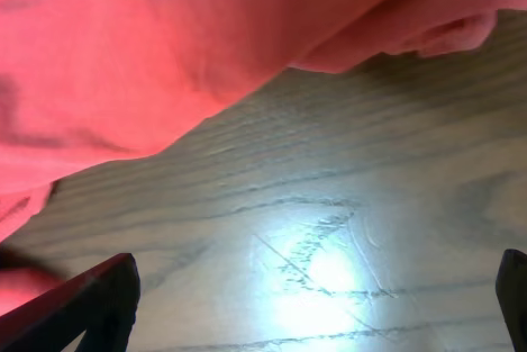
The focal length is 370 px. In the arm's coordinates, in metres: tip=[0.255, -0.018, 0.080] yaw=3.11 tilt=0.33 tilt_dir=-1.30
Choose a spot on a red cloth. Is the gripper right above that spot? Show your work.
Red cloth: at (121, 38)
Going straight down, the gripper lands at: (334, 195)
Gap right in the picture: about -0.109 m
Gap up in the picture: about 0.079 m
Picture right, in the arm's axes = (cos(yaw), sin(yaw)) = (cos(3.11), sin(3.11)) = (-1.000, 0.032)
Picture up, in the arm's axes = (-sin(yaw), cos(yaw)) = (-0.032, -1.000)
Move = gap right * picture right + gap up * picture up = -0.109 * (-1.000, 0.032) + 0.079 * (-0.032, -1.000) = (0.106, -0.082) m
Target = tip + move = (0.255, -0.018) + (0.106, -0.082) = (0.361, -0.100) m
Distance to move = sqrt(0.106^2 + (-0.082)^2) = 0.134 m
Lined up (within 0.02 m)? 0.134 >= 0.02, so no
